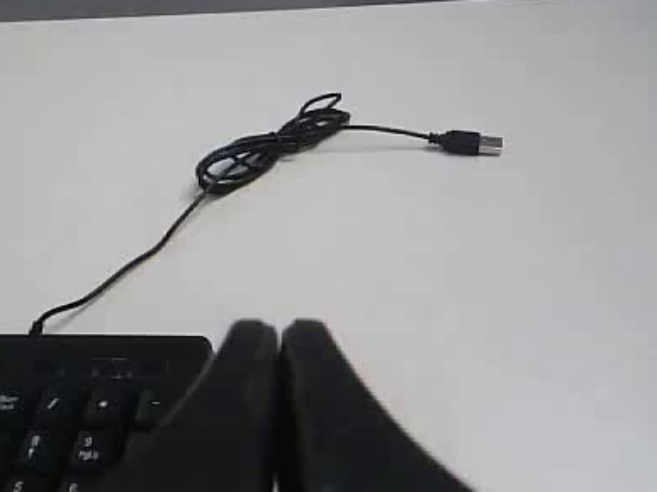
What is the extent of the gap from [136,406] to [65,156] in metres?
0.24

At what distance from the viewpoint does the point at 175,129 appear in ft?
1.76

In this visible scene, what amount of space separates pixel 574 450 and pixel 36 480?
7.84 inches

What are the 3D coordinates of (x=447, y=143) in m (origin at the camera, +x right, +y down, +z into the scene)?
(0.070, -0.061, 0.501)

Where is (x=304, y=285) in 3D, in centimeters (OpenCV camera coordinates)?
(-1.2, 1.9, 41.0)

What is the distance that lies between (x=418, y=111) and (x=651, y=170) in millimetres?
143

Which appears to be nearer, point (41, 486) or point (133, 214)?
point (41, 486)

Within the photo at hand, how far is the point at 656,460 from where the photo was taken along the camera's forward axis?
33.1cm

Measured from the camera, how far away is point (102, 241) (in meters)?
0.44

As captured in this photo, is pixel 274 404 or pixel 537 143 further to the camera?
pixel 537 143

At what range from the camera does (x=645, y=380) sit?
36.2 centimetres

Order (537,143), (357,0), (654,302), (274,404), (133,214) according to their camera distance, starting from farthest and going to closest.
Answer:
(357,0) > (537,143) > (133,214) > (654,302) > (274,404)

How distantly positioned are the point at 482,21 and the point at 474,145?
19.8 centimetres

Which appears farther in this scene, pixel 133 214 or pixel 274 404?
pixel 133 214

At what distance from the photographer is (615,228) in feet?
1.45

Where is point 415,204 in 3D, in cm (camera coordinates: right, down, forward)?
(4.7, -2.3, 46.2)

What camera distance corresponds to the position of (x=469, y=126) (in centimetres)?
52.6

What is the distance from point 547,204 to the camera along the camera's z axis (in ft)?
1.51

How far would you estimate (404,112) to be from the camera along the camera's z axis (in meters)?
0.54

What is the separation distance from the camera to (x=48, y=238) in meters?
0.45

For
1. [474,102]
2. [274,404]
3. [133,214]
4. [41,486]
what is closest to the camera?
[274,404]

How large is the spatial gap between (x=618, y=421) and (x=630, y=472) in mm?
24

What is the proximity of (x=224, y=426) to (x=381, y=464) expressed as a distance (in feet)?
0.05
